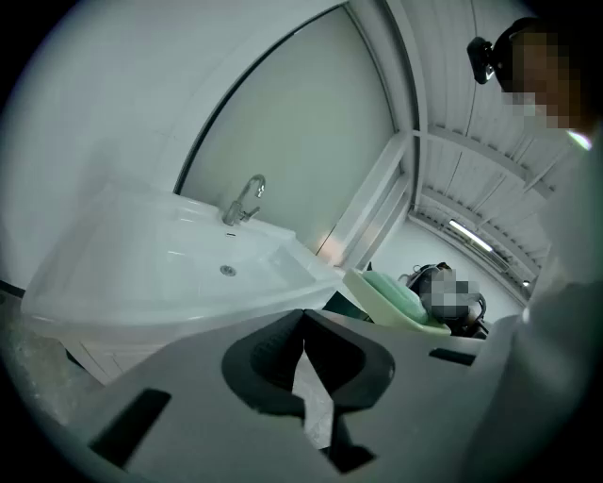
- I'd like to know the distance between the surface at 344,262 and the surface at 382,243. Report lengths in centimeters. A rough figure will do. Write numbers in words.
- one hundred twenty-one centimetres
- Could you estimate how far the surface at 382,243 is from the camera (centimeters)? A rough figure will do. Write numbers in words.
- two hundred ninety-seven centimetres
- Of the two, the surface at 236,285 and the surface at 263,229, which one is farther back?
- the surface at 263,229
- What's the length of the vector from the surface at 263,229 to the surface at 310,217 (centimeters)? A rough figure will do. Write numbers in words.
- fifty-six centimetres
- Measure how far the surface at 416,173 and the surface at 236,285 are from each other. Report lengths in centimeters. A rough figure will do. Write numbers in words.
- three hundred twenty-five centimetres
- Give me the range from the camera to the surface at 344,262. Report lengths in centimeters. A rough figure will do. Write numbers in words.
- two hundred forty-seven centimetres
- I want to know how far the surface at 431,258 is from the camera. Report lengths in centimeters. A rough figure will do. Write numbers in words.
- three hundred thirteen centimetres
